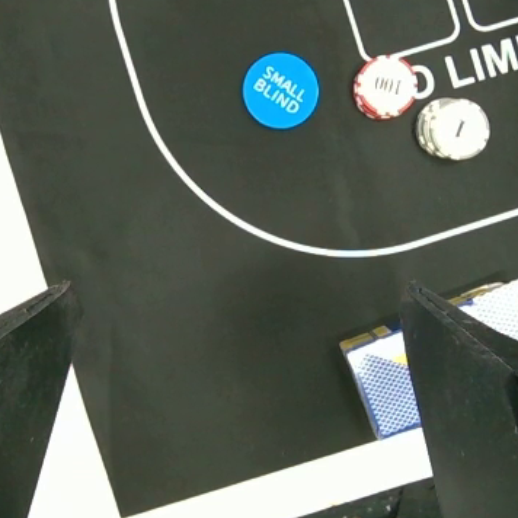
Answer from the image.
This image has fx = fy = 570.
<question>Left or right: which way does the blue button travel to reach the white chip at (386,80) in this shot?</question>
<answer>right</answer>
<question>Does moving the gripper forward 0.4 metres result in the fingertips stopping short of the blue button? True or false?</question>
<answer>false</answer>
